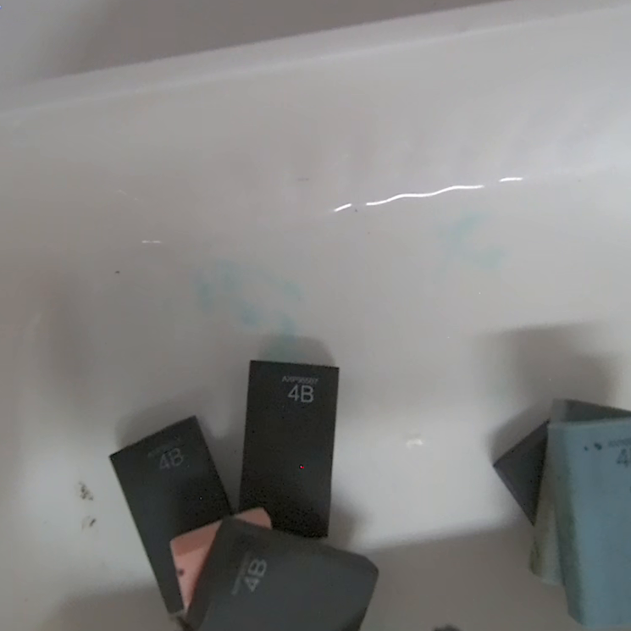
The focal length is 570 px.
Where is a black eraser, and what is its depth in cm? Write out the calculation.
Location: (167, 473)
Endpoints: (138, 532), (227, 498)
Span in pixels = sqrt((227 - 138)^2 + (532 - 498)^2) = 95 px
Physical span ≈ 2.6 cm
Depth = focal length * physical span / span in pixels = 570 * 2.6 / 95 = 15.6 cm
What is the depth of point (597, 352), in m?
0.168
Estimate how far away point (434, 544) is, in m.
0.164
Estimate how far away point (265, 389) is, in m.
0.158
